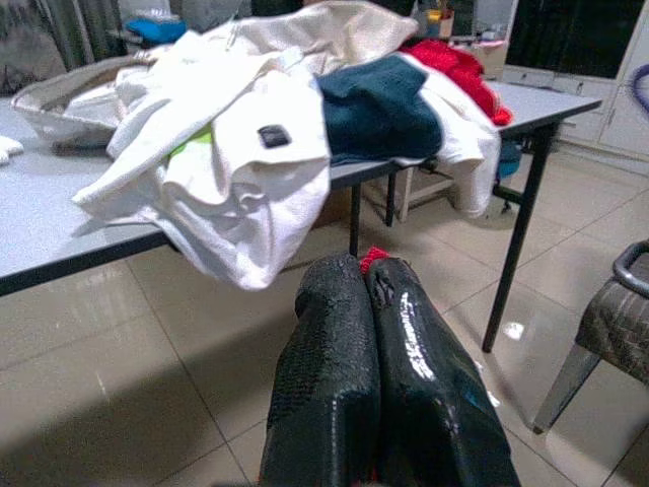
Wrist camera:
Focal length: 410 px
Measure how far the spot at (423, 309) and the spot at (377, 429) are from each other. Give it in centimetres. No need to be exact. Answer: 2cm
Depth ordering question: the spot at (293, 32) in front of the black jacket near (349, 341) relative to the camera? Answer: no black jacket in view
